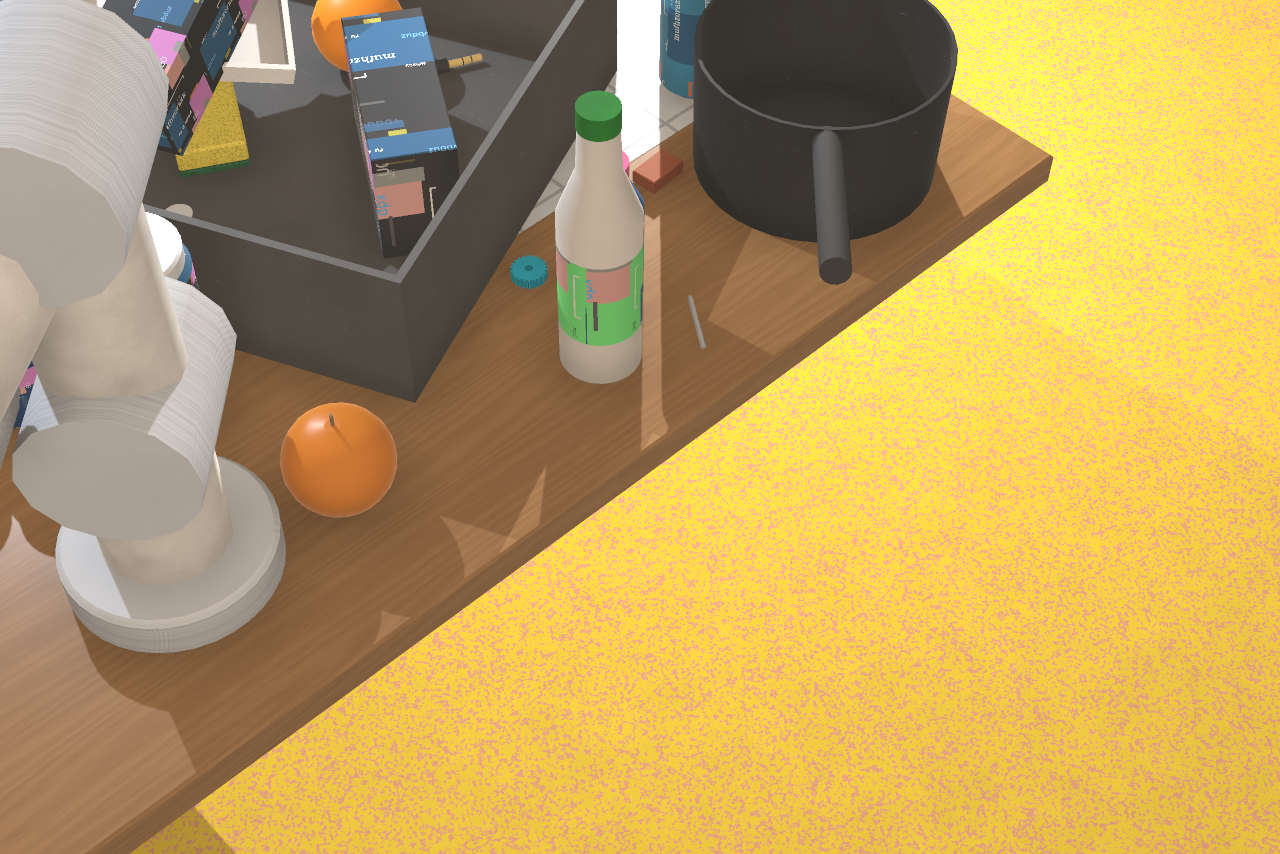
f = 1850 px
Q: which is deeper the spot at pixel (954, 88) or the box at (400, 123)
A: The spot at pixel (954, 88).
Q: which is deeper the block at (657, 171) or the bottle at (599, 251)
A: The block.
Q: which is deeper the spot at pixel (10, 453) or the spot at pixel (1075, 379)
A: The spot at pixel (1075, 379).
